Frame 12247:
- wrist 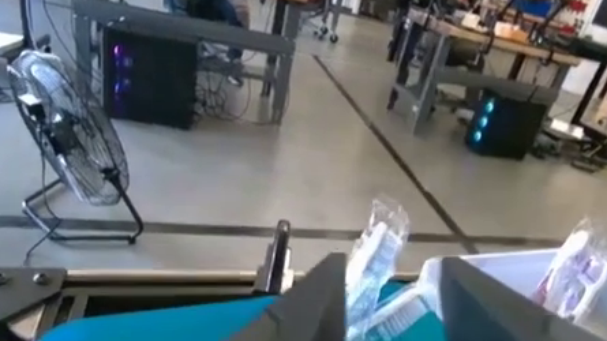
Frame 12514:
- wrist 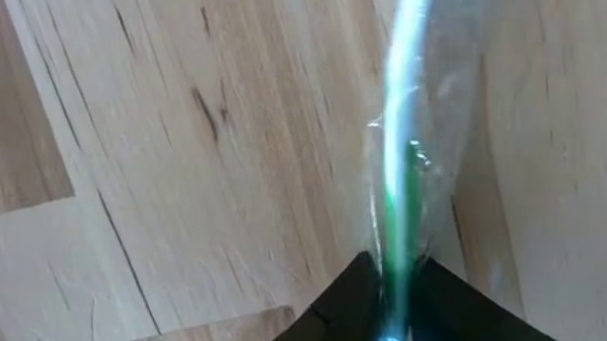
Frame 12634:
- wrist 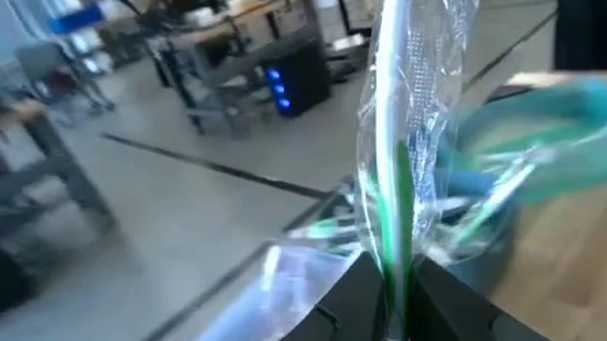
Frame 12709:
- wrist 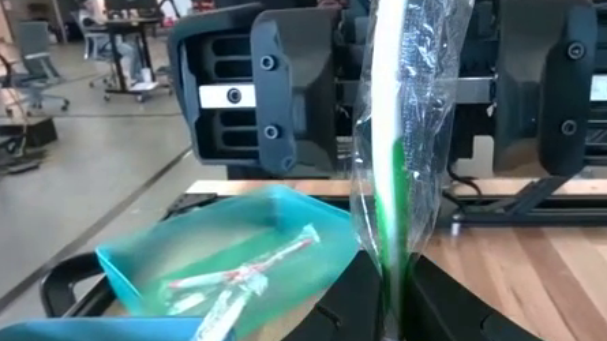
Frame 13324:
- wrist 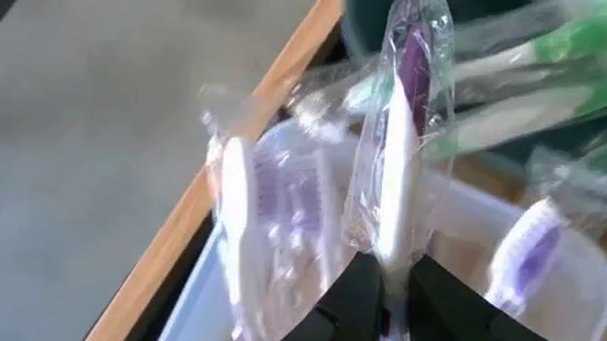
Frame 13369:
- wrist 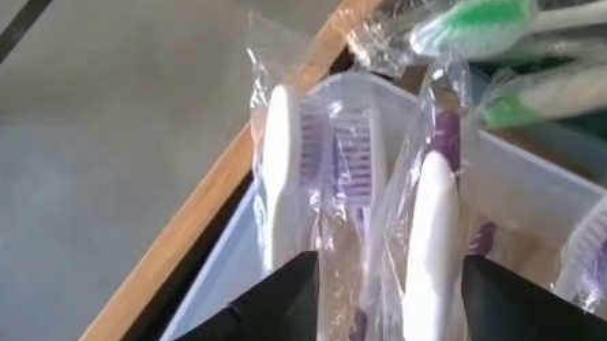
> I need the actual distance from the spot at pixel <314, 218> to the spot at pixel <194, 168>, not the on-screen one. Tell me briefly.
Roughly 1.08m.
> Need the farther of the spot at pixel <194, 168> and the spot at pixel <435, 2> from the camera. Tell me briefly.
The spot at pixel <194, 168> is more distant.
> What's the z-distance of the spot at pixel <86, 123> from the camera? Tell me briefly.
Estimated at 1.30m.
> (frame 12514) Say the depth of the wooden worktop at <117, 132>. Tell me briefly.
Its depth is about 0.10m.
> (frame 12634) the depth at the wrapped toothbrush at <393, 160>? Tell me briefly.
Maybe 0.09m.
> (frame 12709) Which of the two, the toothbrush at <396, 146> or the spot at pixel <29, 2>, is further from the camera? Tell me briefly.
The spot at pixel <29, 2> is farther.
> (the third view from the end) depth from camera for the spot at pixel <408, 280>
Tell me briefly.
Its depth is about 0.09m.
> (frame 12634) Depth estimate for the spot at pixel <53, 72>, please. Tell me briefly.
The depth is 5.08m.
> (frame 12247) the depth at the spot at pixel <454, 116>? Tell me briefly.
About 4.11m.
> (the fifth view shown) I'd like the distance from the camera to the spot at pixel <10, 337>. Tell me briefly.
About 1.16m.
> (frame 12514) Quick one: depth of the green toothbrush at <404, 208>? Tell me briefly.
0.09m from the camera.
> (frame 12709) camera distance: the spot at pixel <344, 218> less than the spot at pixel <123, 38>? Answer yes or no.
yes
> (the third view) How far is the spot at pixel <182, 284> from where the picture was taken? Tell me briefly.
Somewhere near 2.15m.
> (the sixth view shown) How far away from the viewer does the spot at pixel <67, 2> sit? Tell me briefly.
Depth: 1.44m.
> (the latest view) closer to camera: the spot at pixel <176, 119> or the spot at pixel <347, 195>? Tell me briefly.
The spot at pixel <347, 195> is closer to the camera.
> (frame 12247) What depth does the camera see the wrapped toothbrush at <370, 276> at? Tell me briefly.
0.21m.
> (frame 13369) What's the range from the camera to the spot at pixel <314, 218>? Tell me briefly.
Approximately 0.13m.
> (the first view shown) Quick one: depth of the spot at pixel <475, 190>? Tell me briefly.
The spot at pixel <475, 190> sits about 2.78m away.
